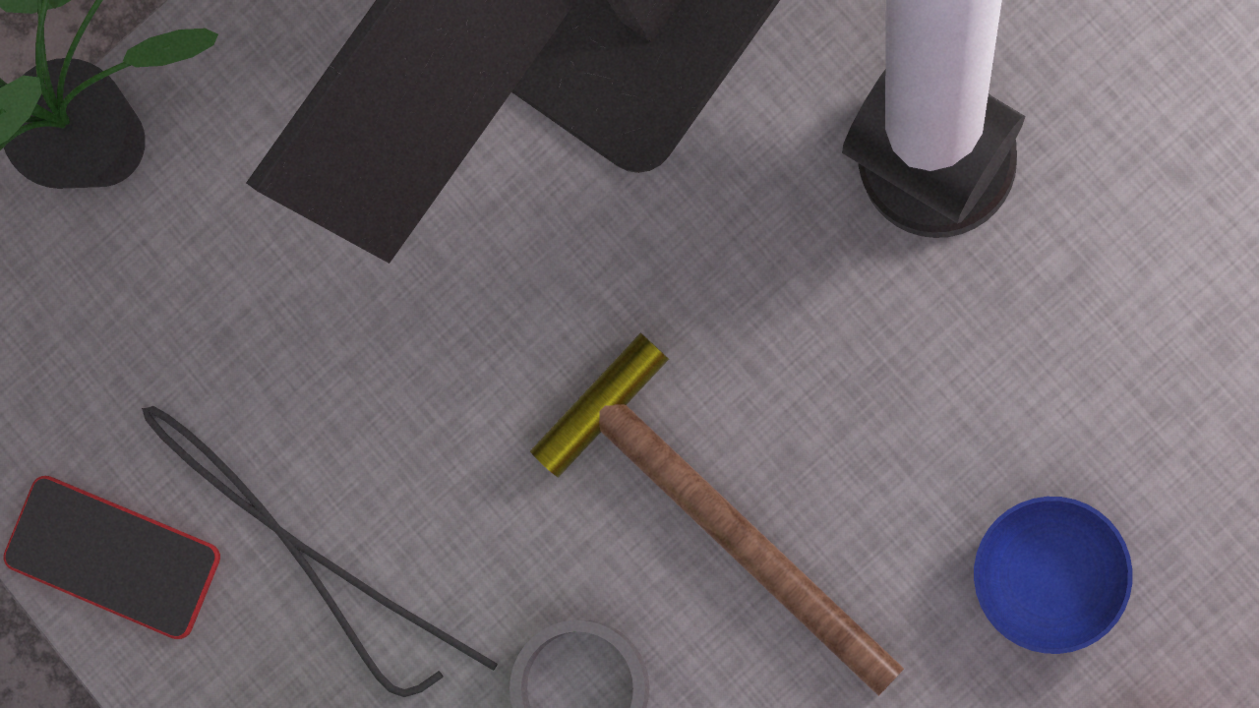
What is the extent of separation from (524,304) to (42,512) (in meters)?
0.368

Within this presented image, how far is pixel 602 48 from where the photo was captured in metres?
1.895

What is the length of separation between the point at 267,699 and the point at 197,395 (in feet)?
0.711

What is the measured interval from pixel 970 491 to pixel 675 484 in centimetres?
19.7

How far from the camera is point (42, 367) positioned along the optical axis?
1942 millimetres

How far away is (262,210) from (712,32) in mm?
339

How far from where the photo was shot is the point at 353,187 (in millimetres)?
1606

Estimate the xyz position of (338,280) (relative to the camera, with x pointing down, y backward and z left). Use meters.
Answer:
(-0.051, -1.917, 0.202)

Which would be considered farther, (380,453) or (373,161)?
(380,453)

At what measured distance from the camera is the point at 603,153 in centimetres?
188.9

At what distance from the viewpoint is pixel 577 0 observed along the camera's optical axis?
1.901 metres

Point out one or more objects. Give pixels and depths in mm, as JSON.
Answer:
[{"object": "hammer", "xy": [705, 505], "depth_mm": 1841}]

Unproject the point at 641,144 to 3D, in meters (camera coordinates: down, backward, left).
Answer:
(-0.144, -1.885, -0.008)

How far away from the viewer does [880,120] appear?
1730 millimetres

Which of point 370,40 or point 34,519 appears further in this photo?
point 34,519

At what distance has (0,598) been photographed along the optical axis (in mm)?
2675

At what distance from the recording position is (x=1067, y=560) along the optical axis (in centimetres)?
182.5
